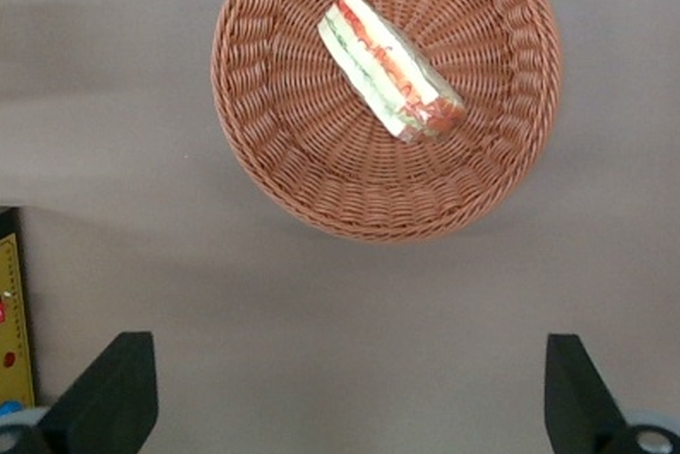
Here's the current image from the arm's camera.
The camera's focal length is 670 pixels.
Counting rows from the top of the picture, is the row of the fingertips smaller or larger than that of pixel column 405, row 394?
smaller

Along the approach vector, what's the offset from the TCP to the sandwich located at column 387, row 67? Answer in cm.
35.6 cm

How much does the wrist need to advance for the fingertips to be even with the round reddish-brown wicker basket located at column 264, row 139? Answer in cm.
43.3 cm

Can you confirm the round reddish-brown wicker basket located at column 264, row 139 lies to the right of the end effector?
no

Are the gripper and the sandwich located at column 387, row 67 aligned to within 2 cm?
no

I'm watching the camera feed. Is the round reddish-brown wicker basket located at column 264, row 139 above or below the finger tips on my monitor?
above

